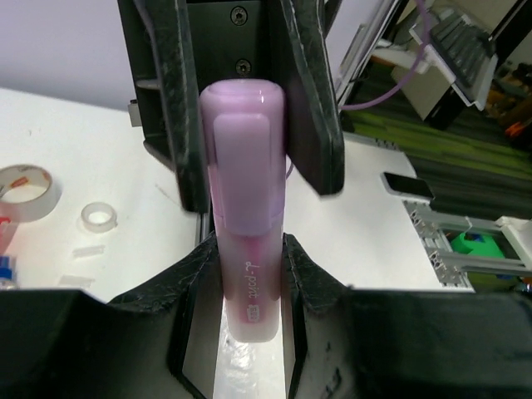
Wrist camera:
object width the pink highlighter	24 millimeters
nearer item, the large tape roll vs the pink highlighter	the pink highlighter
